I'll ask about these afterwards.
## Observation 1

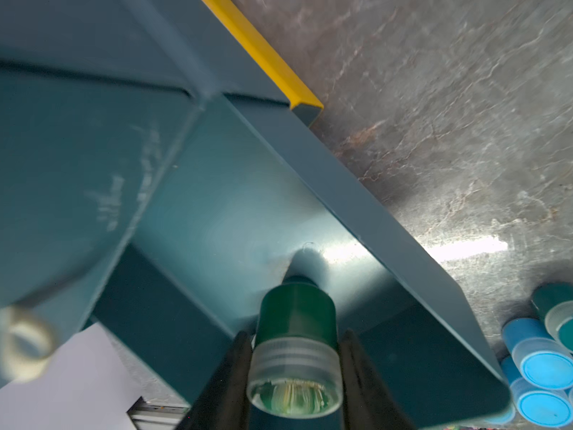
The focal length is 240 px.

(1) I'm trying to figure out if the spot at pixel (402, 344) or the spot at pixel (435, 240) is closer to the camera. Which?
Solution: The spot at pixel (402, 344)
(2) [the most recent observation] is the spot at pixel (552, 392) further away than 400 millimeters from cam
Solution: No
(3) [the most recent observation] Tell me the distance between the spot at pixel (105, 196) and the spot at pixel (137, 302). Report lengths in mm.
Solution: 147 millimeters
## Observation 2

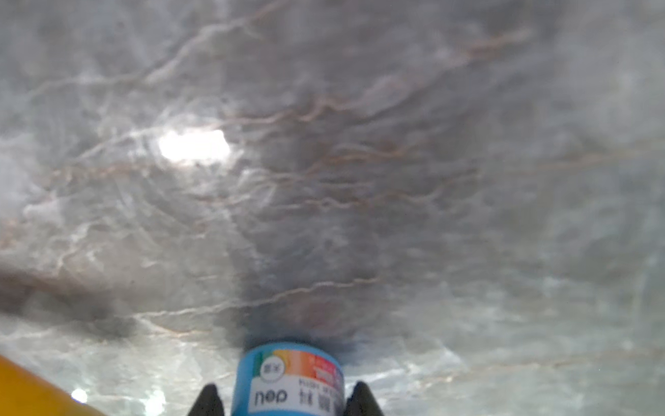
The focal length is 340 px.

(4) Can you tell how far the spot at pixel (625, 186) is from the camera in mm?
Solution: 70 millimeters
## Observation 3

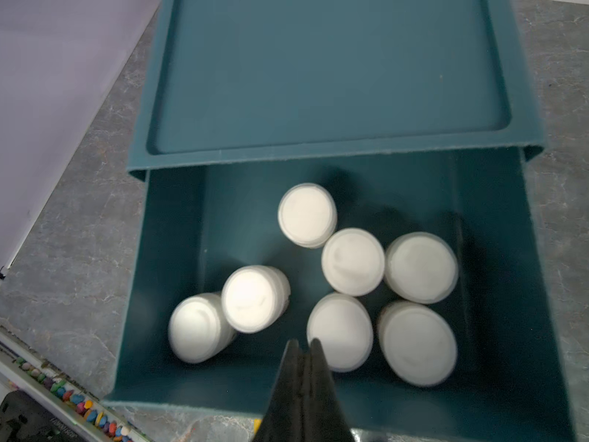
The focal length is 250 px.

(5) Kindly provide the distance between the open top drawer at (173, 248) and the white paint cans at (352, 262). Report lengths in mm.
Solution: 106 millimeters
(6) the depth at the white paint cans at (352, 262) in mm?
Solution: 129 millimeters
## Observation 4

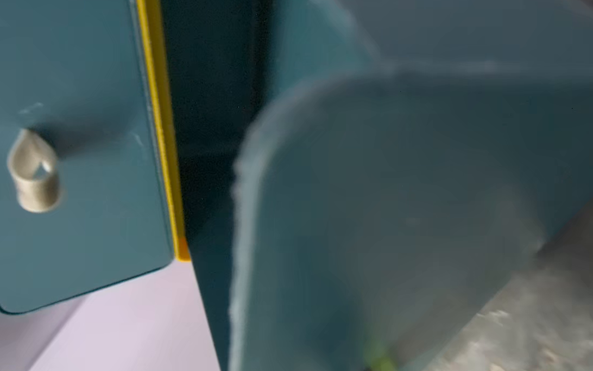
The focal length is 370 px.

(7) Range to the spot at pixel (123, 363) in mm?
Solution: 593 millimeters
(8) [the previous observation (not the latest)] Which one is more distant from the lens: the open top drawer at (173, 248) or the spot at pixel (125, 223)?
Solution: The spot at pixel (125, 223)
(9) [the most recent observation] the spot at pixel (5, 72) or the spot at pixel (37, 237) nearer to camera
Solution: The spot at pixel (5, 72)
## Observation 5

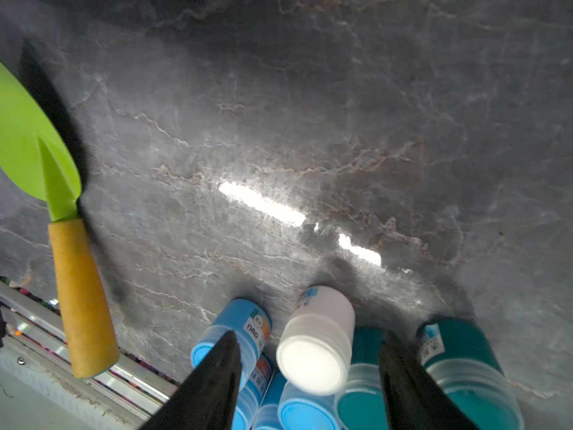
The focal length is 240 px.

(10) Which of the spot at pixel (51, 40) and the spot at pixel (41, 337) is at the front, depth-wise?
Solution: The spot at pixel (51, 40)
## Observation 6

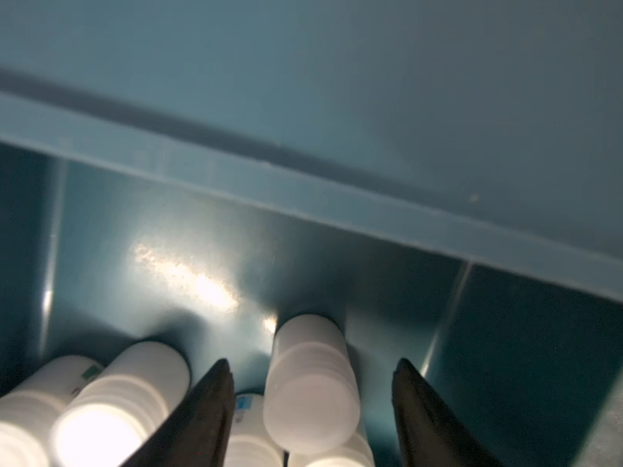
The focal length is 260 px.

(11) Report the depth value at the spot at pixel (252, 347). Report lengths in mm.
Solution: 119 millimeters
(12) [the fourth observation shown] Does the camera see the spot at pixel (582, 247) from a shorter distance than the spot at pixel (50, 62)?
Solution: Yes
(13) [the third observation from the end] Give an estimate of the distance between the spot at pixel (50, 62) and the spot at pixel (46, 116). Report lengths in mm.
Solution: 18 millimeters
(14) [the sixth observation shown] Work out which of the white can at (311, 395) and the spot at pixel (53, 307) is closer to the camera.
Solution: The white can at (311, 395)
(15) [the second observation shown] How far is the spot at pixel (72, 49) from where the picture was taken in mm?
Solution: 51 millimeters
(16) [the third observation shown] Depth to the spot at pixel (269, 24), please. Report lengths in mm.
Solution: 130 millimeters
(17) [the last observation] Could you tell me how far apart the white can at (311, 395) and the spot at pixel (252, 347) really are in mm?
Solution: 41 millimeters
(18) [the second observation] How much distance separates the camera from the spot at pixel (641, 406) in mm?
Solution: 114 millimeters
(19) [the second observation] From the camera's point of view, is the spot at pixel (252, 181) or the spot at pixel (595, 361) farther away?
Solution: The spot at pixel (595, 361)
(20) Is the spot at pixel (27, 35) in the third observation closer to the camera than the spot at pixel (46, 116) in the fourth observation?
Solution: No
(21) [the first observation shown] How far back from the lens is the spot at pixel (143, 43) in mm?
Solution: 64 millimeters
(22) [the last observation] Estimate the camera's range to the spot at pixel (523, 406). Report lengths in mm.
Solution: 85 millimeters
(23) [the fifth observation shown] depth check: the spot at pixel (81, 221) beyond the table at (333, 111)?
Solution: Yes
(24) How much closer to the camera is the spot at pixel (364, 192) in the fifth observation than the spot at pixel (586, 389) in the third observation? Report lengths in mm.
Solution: 136 millimeters
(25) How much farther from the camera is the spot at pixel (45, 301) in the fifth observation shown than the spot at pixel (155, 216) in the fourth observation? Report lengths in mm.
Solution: 65 millimeters
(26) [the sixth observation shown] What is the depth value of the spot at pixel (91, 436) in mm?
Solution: 88 millimeters
